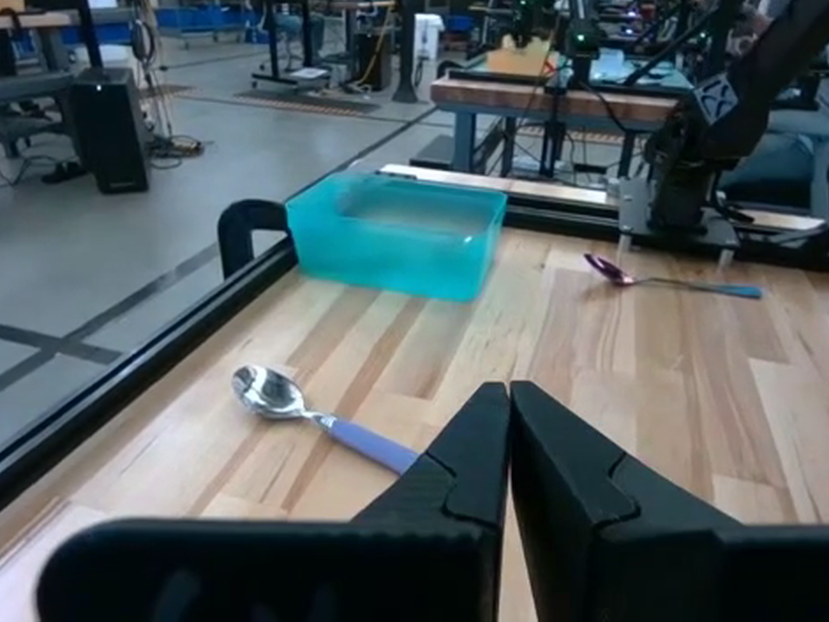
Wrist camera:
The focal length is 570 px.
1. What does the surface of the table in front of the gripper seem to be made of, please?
It seems to be made of wood.
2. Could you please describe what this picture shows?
A black gripper reaches over a wooden tabletop holding two spoons and a translucent teal bin, with a busy workshop in the background.
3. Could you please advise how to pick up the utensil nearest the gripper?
Grip it gently across its handle.
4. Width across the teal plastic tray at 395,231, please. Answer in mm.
188 mm
